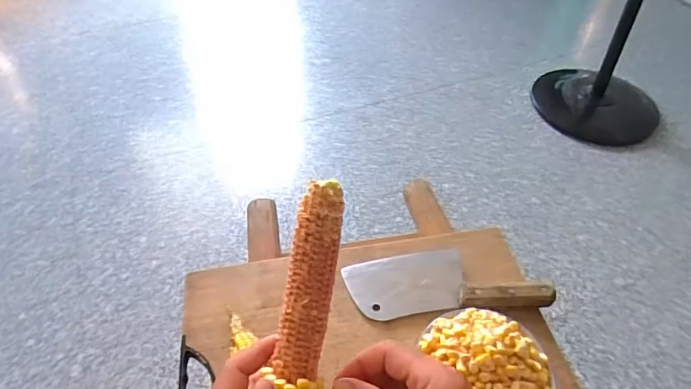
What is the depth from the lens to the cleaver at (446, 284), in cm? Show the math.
Edge pixels: (354, 304), (553, 286)
Real size across the line of sight ≈ 22.8 cm
Size in pixels = √((553 − 354)² + (304 − 286)²) = 200 px
Focal length ≈ 470 px
Distance = focal length × real size ÷ size in pixels = 470 × 22.8 ÷ 200 = 53.6 cm
